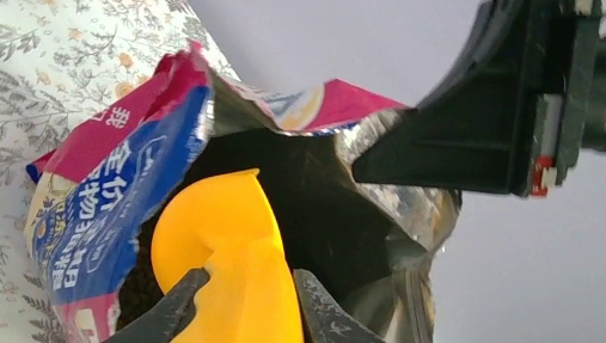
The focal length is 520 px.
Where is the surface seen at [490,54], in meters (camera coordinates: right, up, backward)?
(0.090, 0.056, -0.264)

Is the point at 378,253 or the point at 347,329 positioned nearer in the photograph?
the point at 347,329

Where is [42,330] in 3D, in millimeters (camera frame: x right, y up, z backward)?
(-208, -126, -383)

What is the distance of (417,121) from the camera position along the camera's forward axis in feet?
0.908

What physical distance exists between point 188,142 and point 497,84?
0.519 ft

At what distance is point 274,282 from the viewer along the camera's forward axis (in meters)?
0.117

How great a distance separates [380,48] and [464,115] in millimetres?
512

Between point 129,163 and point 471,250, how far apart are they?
27.01 inches

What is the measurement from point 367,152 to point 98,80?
40.2 cm

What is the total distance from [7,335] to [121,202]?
0.717ft

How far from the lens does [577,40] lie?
248 millimetres

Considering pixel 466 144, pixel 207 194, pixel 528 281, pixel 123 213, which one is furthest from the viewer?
pixel 528 281

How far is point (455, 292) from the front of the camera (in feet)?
2.823

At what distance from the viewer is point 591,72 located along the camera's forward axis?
9.83 inches

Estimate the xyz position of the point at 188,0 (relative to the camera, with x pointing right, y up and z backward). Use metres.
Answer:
(-0.186, 0.273, -0.834)

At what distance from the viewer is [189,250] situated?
16.7 centimetres

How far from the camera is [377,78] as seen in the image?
0.780 metres

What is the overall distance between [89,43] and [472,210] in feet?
1.928

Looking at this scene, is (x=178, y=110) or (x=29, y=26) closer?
(x=178, y=110)

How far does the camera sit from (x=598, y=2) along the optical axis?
24.4cm

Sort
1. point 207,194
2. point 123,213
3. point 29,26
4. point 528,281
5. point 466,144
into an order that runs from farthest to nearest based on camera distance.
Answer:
point 528,281, point 29,26, point 466,144, point 123,213, point 207,194

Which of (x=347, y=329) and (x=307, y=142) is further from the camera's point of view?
(x=307, y=142)

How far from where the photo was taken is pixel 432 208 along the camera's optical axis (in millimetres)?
287
